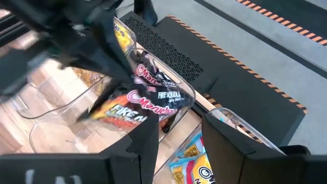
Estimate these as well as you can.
the dark maroon packet @ <154, 100> side relative to gripper (left/right)	left
